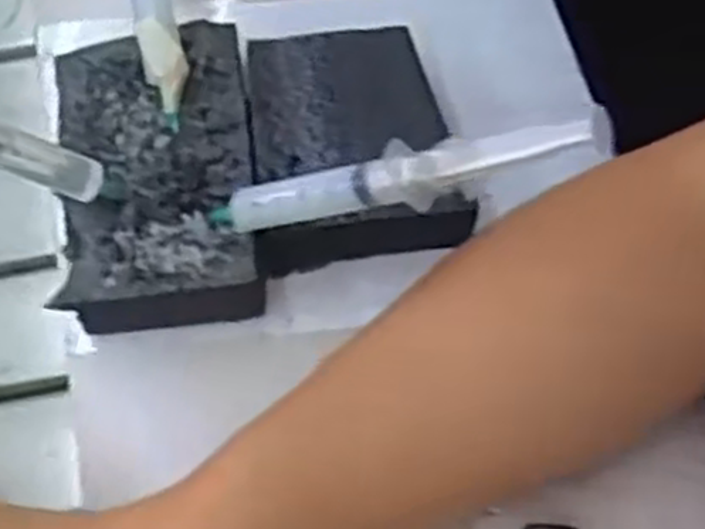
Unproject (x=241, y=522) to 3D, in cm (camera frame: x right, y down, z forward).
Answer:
(-3.5, 8.2, 33.4)

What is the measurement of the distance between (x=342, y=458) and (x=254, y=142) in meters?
0.148

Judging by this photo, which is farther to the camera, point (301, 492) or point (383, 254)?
point (383, 254)

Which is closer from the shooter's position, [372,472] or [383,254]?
[372,472]

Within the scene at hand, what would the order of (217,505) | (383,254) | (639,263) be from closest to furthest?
(217,505), (639,263), (383,254)

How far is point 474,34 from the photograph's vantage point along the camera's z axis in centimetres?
50.4

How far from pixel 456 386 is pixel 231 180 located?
0.435ft

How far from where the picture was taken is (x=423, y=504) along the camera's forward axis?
1.232 feet

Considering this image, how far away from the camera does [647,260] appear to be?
37.1 cm

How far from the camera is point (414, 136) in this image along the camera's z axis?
44.4cm

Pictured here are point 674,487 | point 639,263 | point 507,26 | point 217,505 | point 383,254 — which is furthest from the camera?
point 507,26

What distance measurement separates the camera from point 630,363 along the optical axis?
38.4 cm

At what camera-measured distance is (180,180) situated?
0.433 m

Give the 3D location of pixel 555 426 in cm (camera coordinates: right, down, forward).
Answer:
(7.4, 5.9, 38.6)

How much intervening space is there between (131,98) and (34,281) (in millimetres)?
110

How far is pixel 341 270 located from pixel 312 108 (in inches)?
2.75

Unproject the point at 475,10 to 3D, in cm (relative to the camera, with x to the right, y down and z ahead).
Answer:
(6.0, -12.3, 51.1)

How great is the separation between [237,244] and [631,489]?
180 mm

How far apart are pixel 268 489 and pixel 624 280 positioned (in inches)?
5.62

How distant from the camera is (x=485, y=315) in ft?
1.185

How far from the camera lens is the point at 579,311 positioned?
37.1 centimetres

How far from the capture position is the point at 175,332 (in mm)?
432

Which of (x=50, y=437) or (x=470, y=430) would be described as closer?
(x=470, y=430)
